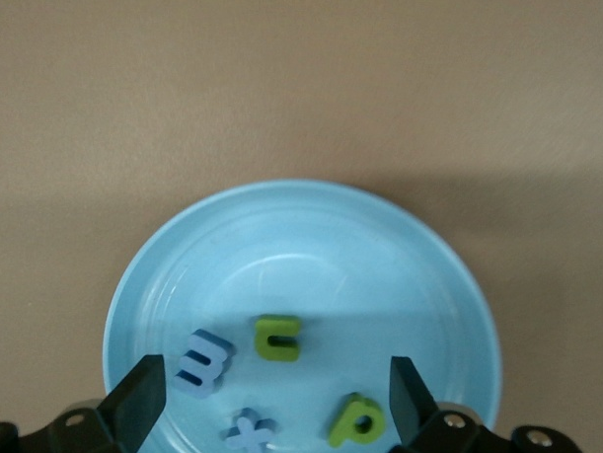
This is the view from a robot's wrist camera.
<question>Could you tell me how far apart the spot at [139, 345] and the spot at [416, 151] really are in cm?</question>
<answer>18.2cm</answer>
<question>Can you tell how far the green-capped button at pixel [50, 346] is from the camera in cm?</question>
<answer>green-capped button not found</answer>
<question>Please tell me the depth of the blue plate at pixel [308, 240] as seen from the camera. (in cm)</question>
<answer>20.2cm</answer>
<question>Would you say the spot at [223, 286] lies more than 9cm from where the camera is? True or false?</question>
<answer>true</answer>
